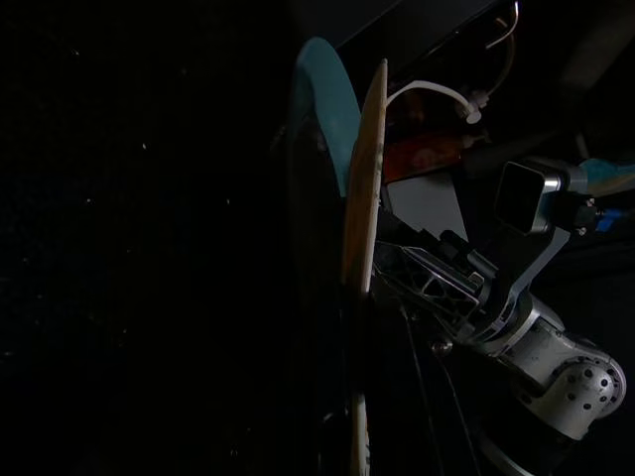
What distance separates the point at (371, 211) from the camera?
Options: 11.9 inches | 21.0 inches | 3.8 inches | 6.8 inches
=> 3.8 inches
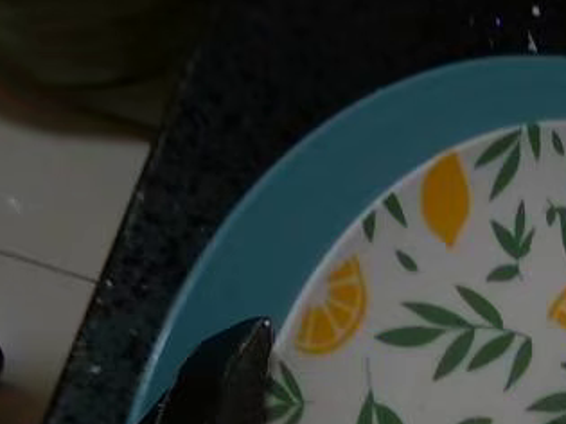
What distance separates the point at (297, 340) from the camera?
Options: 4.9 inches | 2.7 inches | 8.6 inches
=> 4.9 inches
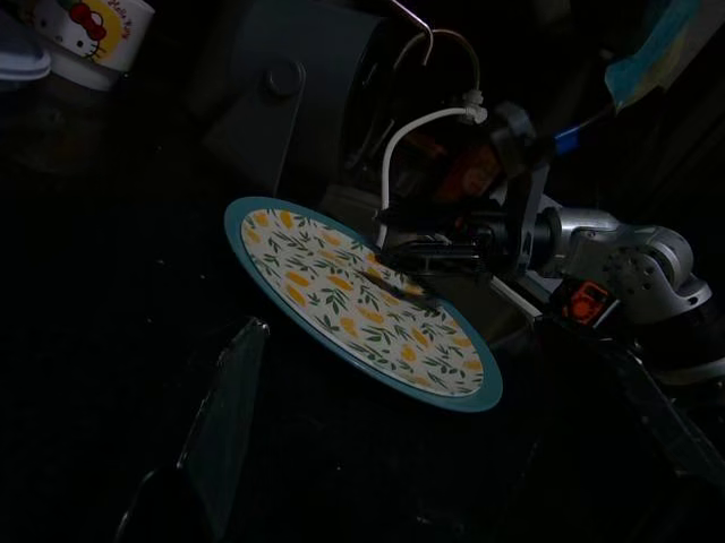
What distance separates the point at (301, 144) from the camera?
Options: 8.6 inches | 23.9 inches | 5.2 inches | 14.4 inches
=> 14.4 inches
